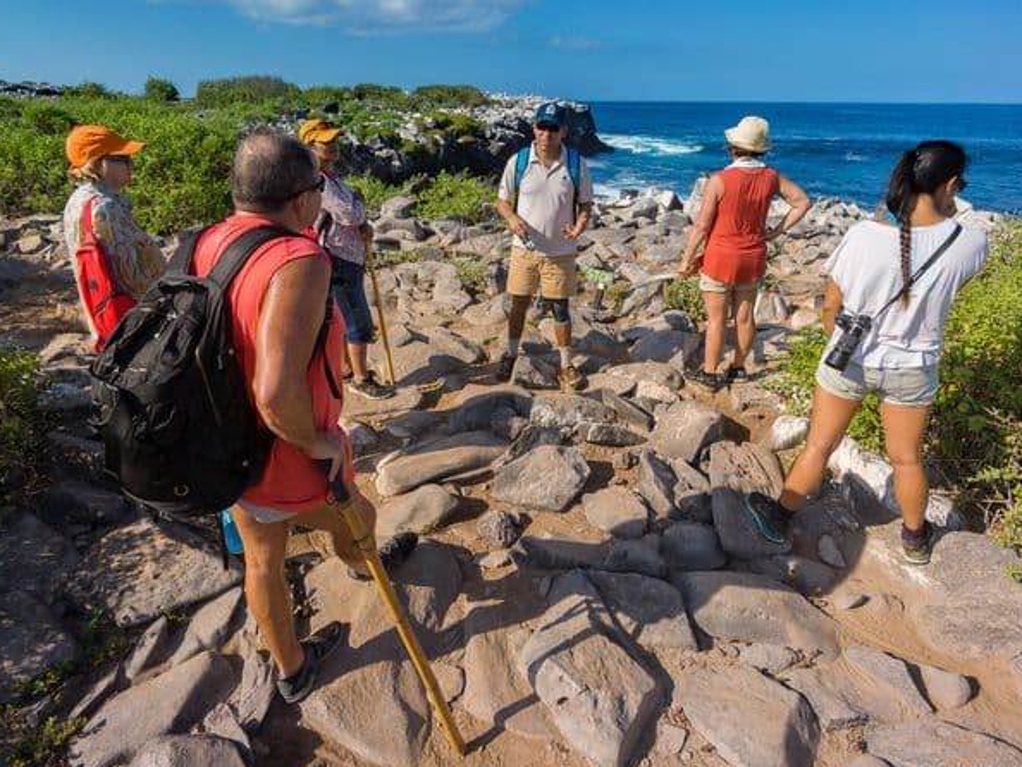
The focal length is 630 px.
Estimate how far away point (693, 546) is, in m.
3.596
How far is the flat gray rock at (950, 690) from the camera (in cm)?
286.9
